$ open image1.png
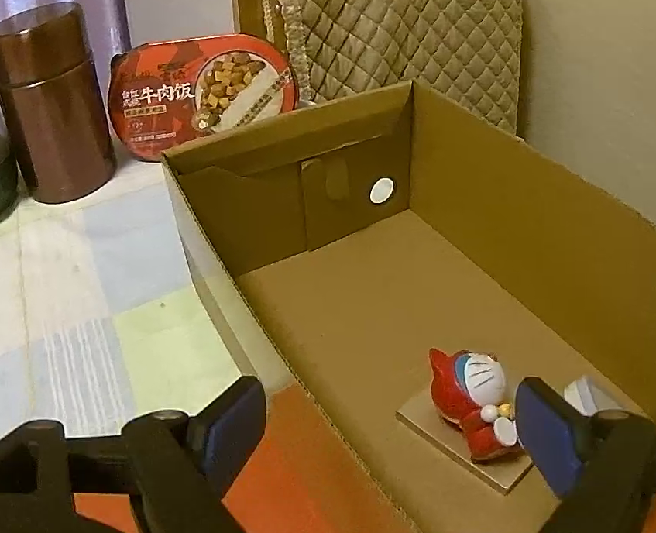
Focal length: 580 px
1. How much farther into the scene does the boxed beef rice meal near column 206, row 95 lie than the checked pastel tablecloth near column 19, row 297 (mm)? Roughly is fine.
126 mm
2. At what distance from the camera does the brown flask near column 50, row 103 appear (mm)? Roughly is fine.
515 mm
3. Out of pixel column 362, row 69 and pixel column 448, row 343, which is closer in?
pixel column 448, row 343
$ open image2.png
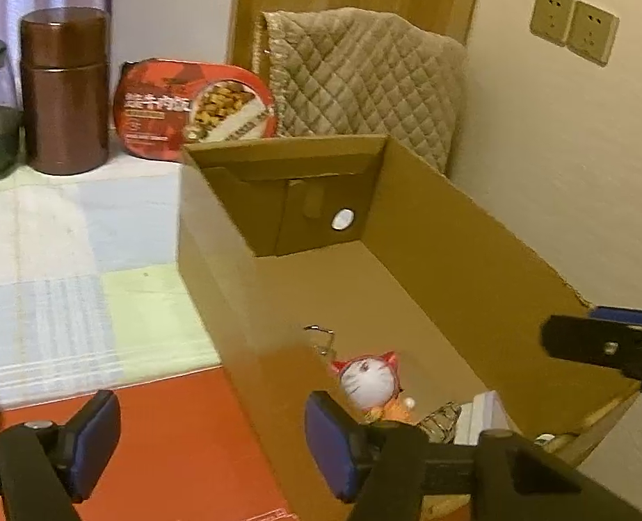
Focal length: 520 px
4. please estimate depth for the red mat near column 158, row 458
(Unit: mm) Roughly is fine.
316 mm
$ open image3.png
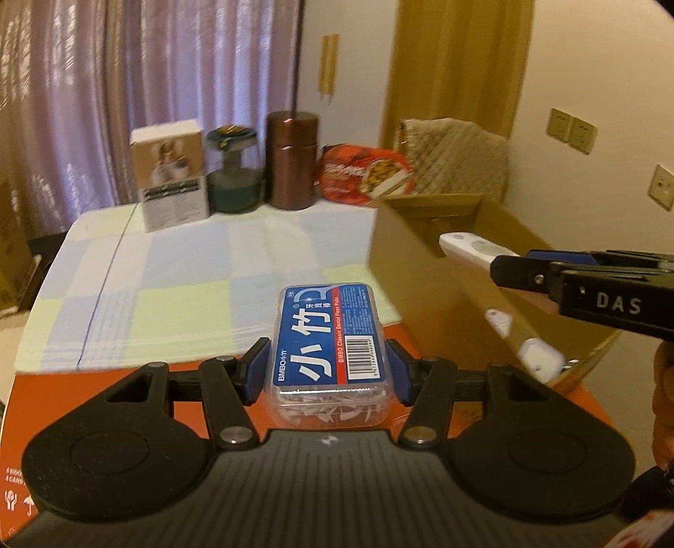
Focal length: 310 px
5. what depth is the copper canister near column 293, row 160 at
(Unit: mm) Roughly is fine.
583 mm
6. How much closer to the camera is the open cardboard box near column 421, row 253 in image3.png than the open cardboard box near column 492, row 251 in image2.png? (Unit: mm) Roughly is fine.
66 mm
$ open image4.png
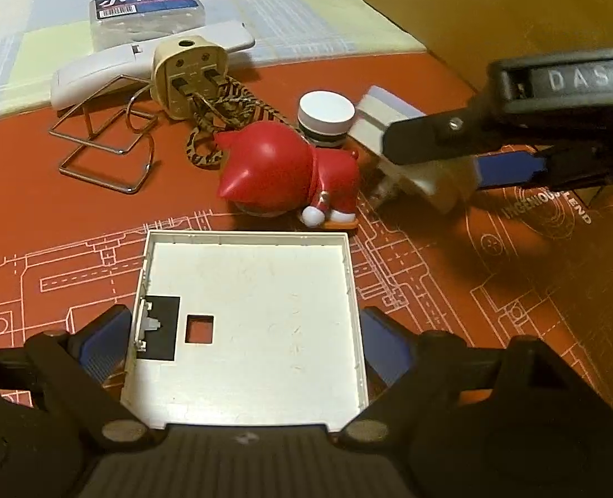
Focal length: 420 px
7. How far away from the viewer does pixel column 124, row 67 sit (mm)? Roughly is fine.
230 mm
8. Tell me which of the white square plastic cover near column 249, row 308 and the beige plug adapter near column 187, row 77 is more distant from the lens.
the beige plug adapter
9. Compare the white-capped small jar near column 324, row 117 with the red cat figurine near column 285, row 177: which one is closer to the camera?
the red cat figurine
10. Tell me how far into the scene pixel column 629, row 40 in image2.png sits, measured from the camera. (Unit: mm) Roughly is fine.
673 mm
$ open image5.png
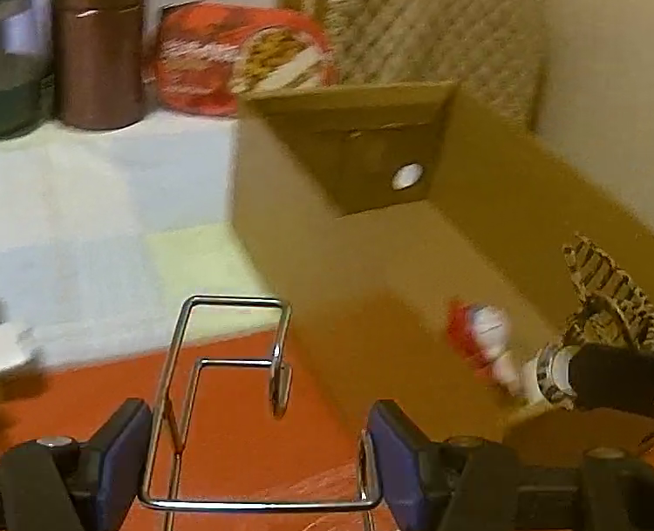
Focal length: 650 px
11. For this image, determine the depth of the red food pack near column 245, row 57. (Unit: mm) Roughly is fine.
696 mm
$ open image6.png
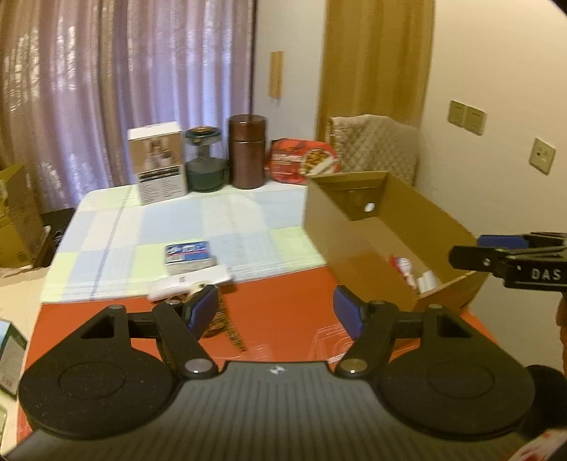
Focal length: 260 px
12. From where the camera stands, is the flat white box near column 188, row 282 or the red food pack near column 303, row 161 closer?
the flat white box
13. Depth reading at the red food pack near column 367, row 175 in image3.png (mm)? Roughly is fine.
650 mm
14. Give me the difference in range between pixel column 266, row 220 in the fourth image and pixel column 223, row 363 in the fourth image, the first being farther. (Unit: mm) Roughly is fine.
56 mm
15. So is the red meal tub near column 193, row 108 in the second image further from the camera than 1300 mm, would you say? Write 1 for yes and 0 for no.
0
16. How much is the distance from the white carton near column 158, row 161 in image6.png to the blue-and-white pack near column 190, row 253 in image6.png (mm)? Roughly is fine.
293 mm
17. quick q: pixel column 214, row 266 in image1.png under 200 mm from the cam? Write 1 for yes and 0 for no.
0
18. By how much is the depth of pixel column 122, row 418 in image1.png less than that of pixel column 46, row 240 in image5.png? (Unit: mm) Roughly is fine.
139 mm
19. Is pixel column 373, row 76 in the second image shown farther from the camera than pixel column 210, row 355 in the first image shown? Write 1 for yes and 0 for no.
1
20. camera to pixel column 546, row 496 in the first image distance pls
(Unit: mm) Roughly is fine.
305 mm
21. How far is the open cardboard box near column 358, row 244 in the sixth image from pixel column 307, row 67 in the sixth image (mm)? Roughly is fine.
703 mm
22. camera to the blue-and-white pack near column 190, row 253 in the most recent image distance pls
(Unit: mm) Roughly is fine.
434 mm
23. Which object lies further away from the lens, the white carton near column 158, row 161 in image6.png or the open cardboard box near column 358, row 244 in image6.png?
the white carton
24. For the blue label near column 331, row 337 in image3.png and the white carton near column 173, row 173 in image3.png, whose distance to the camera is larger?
the white carton
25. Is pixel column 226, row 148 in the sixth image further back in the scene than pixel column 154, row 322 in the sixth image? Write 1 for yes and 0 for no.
1
